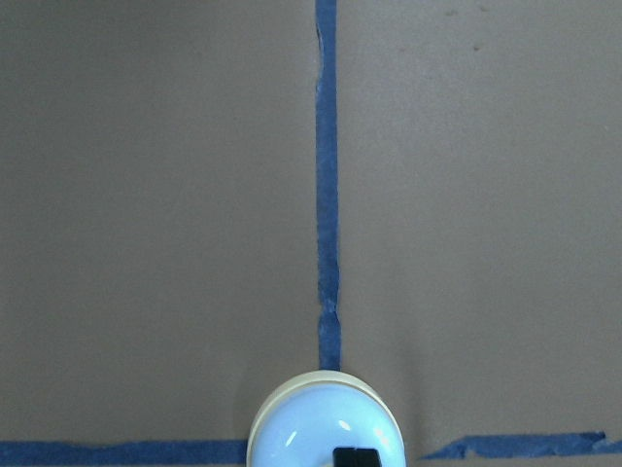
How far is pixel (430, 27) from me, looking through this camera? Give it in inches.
The camera is 8.7 inches from pixel (430, 27).
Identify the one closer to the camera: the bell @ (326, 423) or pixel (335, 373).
The bell @ (326, 423), by the look of it.
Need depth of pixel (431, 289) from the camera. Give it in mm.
The camera is 206 millimeters from pixel (431, 289).
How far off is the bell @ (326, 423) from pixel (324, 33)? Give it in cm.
That's roughly 17.4 centimeters.
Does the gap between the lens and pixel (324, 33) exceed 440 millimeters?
Nope
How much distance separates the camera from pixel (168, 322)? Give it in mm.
It's 196 millimeters away.
